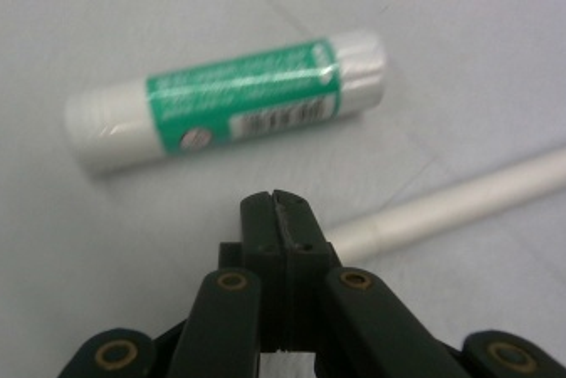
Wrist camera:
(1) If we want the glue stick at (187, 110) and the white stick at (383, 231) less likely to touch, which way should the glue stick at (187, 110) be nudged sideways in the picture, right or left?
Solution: left
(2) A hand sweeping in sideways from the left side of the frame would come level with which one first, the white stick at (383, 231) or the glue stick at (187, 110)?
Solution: the glue stick
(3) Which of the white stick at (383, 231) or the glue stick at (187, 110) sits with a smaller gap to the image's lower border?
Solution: the white stick
